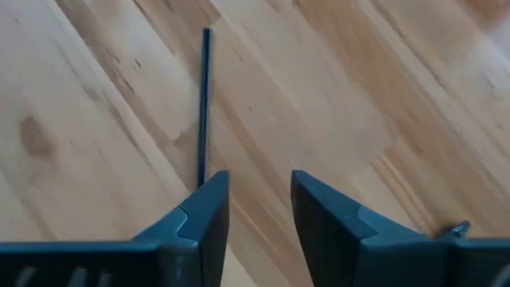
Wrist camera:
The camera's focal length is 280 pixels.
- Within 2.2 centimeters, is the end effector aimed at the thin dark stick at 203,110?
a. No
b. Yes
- a.
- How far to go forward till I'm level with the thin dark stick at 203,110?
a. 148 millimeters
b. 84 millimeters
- b.
